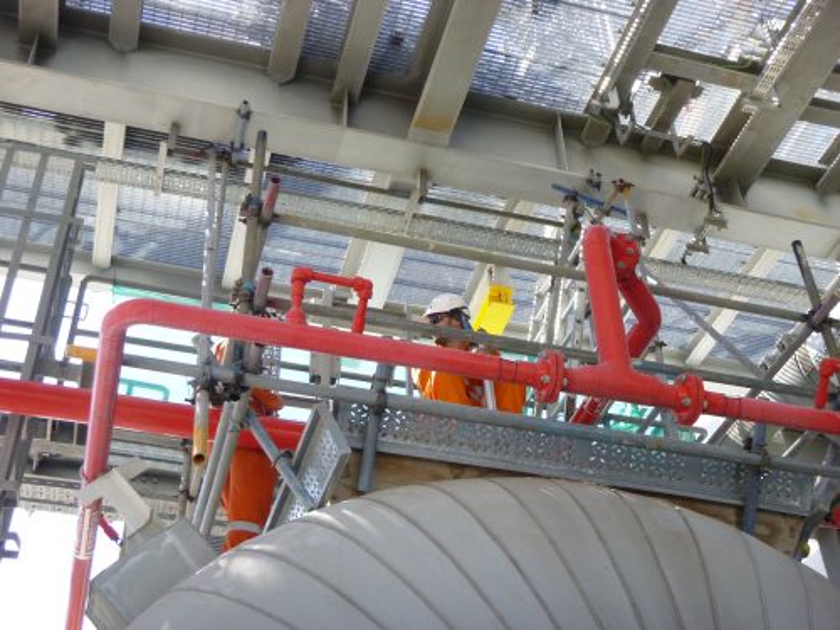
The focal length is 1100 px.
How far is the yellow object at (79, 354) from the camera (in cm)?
708.6
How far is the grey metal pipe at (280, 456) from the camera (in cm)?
445.7
